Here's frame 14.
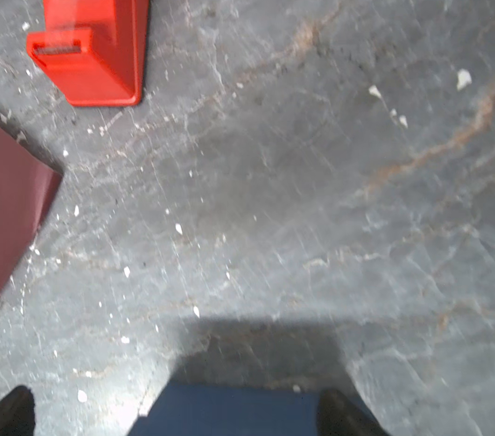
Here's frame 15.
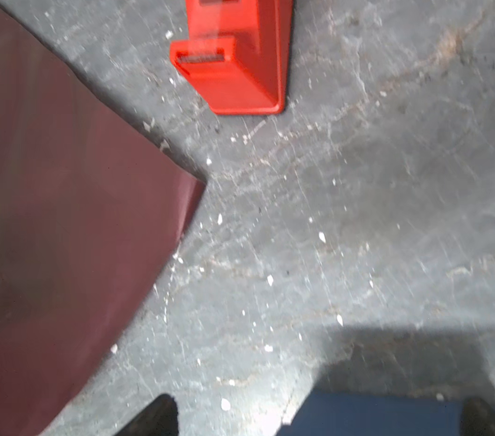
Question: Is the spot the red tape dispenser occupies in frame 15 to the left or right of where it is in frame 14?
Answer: right

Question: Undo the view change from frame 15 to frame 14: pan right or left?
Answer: left

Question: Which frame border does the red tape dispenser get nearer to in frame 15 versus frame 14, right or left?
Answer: right

